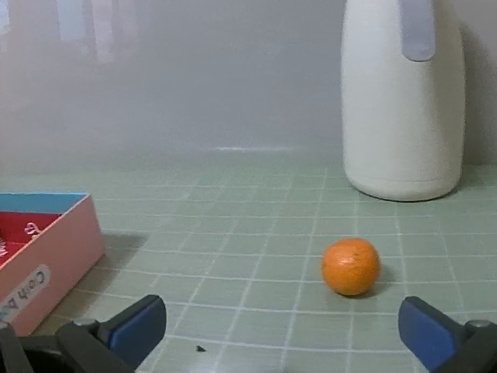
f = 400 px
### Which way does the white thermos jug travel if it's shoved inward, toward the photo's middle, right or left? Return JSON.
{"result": "left"}

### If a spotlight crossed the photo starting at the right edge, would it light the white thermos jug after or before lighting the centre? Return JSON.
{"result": "before"}

